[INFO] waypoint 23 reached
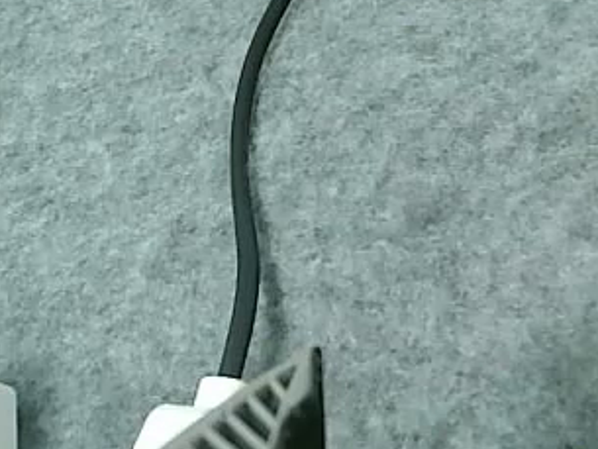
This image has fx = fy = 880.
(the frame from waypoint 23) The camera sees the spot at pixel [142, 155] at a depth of 26.7 centimetres.
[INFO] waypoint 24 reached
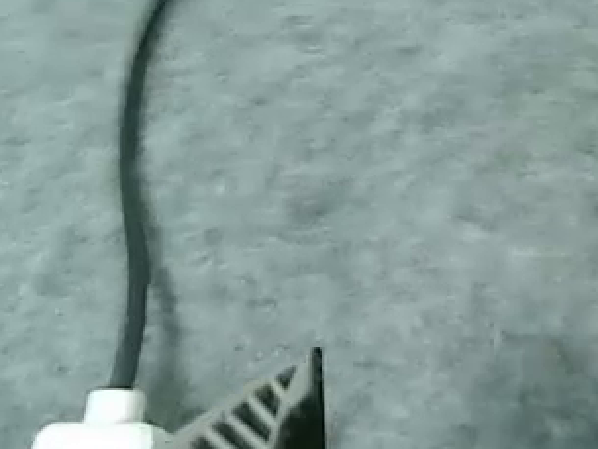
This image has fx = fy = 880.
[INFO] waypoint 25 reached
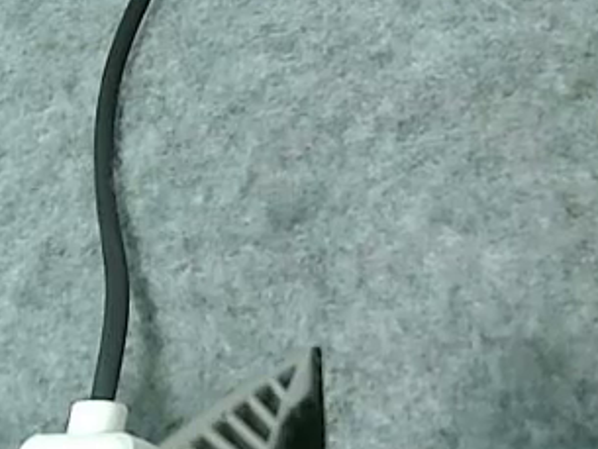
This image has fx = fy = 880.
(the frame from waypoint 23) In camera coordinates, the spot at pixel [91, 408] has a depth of 22.9 centimetres.
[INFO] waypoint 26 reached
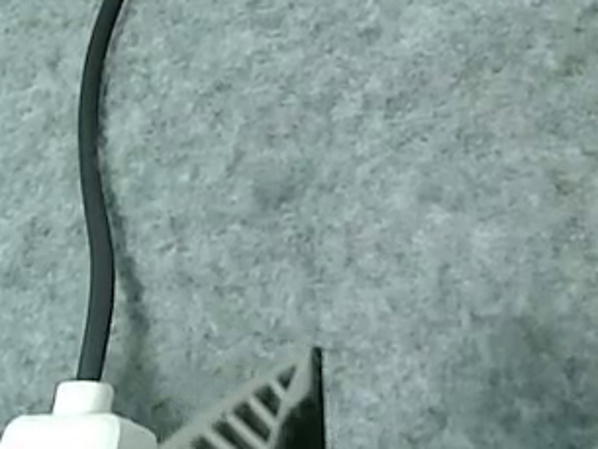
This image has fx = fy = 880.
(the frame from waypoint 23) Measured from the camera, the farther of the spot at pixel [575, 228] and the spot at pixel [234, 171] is the spot at pixel [234, 171].
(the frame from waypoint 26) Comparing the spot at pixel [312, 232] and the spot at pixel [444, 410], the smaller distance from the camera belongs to the spot at pixel [444, 410].
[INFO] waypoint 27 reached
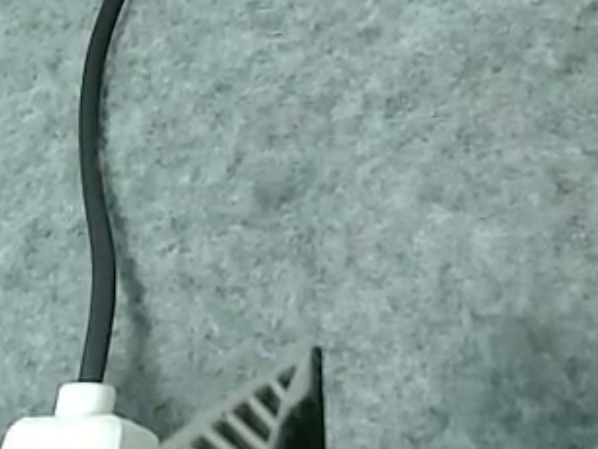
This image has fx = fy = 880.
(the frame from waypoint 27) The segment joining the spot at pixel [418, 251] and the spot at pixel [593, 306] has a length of 4.0 centimetres.
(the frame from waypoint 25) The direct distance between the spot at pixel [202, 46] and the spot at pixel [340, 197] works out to 7.2 centimetres.
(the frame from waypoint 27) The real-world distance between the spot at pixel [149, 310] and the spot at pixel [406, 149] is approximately 7.1 centimetres.
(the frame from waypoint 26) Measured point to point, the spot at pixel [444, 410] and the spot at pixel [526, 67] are 8.0 centimetres apart.
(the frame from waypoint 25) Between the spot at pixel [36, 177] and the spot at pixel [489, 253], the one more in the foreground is the spot at pixel [489, 253].
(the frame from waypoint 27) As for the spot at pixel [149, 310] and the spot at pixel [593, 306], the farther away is the spot at pixel [149, 310].
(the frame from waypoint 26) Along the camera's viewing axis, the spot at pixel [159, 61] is 24.9 centimetres out.
